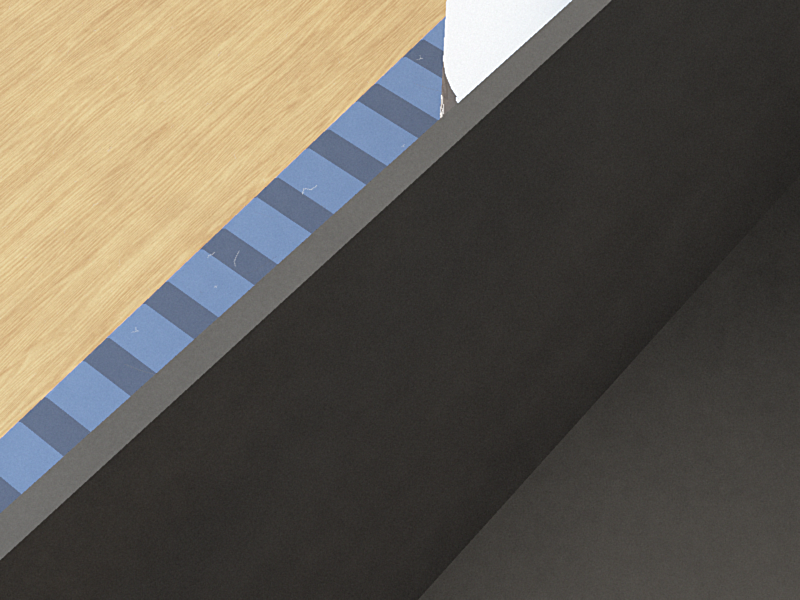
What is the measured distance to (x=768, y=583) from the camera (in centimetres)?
40.6

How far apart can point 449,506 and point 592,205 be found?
0.341ft

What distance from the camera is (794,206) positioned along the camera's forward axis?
48.1cm

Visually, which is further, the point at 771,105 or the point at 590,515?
the point at 590,515

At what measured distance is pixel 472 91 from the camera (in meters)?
0.225

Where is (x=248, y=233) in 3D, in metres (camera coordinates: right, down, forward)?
(-0.055, -0.024, 0.479)

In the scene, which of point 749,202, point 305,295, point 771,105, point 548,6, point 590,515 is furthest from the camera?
point 749,202

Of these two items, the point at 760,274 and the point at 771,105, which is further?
the point at 760,274

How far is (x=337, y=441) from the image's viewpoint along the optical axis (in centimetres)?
26.0

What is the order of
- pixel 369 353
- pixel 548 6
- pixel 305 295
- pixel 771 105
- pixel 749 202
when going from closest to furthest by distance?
pixel 305 295
pixel 369 353
pixel 548 6
pixel 771 105
pixel 749 202

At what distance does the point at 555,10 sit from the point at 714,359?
16.7 centimetres

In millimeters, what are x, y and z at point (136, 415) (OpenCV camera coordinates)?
(-38, 17, 192)

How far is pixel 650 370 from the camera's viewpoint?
1.459 feet

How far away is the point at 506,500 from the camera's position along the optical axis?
0.418 meters

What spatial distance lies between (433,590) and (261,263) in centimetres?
13.6

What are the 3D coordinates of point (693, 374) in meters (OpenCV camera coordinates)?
(0.098, 0.025, 0.444)

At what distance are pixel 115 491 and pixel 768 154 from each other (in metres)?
0.287

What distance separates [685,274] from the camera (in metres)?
0.431

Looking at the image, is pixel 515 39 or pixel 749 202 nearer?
pixel 515 39

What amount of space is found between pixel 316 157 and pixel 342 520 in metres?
0.229

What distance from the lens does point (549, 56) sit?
229mm

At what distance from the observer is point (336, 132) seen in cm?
50.4
